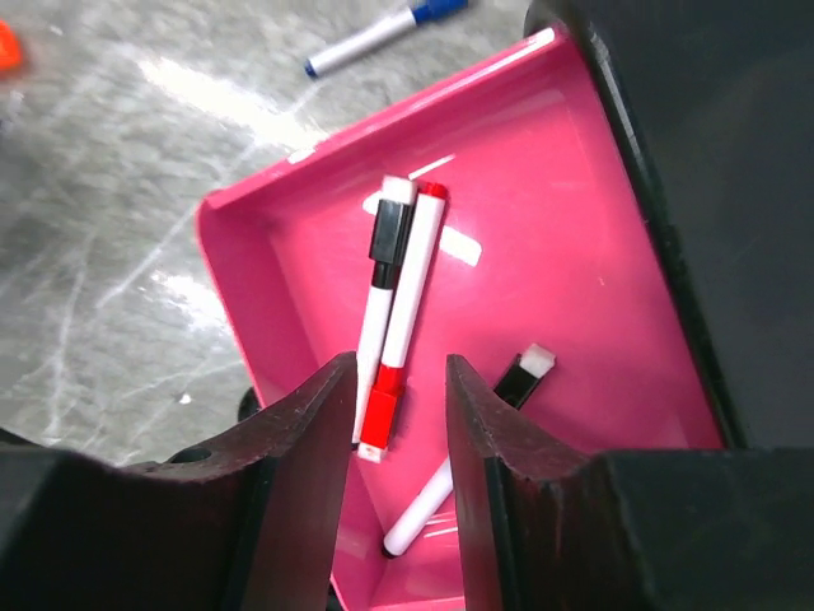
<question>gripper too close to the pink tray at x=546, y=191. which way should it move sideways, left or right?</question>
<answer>left</answer>
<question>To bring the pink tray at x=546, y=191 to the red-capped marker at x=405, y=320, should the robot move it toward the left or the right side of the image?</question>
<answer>left</answer>
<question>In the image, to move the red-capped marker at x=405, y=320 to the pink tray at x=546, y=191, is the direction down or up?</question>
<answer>up</answer>
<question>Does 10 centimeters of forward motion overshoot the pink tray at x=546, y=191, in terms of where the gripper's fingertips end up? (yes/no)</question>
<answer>yes</answer>
